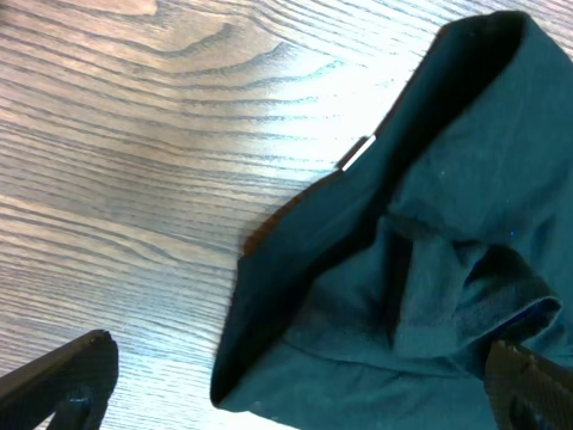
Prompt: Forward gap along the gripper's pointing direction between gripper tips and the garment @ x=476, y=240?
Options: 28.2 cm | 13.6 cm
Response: 13.6 cm

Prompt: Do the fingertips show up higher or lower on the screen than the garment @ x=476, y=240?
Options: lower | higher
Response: lower

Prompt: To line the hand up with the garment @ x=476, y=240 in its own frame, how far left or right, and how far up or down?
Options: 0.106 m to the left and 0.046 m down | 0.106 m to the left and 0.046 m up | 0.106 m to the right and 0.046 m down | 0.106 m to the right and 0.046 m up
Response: 0.106 m to the right and 0.046 m down

